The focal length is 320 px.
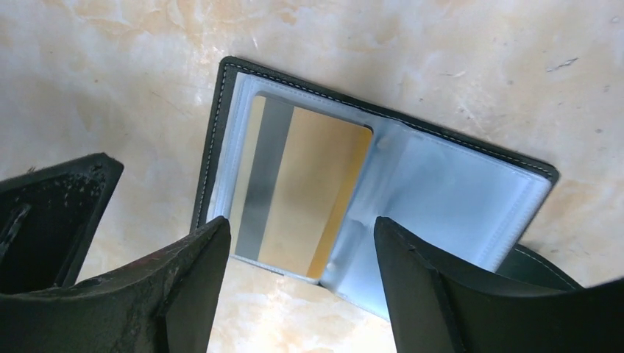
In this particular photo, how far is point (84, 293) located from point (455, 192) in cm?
13.0

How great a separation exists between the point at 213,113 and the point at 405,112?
0.09 m

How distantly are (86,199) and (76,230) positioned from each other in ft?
0.04

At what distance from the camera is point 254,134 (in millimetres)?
145

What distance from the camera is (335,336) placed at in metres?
0.20

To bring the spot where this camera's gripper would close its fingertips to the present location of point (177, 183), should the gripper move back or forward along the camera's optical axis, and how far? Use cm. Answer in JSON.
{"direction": "forward", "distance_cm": 2.2}

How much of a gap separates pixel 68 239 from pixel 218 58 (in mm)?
97

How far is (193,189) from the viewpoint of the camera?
6.74 inches

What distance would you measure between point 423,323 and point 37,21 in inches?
8.21

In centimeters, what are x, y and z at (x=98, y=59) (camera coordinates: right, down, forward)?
(-10.4, -5.8, 15.2)

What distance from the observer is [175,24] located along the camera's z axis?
142 millimetres

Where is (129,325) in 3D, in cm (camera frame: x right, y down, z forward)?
(-3.8, 3.1, 6.5)

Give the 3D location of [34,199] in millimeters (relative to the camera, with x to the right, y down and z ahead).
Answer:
(-103, 8, 117)

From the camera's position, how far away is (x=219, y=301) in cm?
19.7

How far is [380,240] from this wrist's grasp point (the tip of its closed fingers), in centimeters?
3.6

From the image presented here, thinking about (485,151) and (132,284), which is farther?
(485,151)

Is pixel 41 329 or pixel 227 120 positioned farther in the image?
pixel 227 120

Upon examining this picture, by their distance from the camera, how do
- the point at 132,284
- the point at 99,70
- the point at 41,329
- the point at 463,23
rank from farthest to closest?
the point at 99,70 → the point at 463,23 → the point at 132,284 → the point at 41,329

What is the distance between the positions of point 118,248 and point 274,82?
14.3cm

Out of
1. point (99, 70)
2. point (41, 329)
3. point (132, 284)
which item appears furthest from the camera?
point (99, 70)

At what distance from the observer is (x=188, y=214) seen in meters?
0.18

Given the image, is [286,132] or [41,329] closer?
[41,329]

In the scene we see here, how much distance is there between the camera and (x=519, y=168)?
0.420 feet

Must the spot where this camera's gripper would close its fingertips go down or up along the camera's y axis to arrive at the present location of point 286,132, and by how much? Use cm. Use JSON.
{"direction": "up", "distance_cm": 4.1}

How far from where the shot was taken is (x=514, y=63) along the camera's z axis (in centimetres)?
13.0

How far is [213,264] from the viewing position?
0.12 m

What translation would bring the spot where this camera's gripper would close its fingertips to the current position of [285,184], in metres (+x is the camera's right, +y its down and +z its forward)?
(-0.009, -0.018, 0.002)
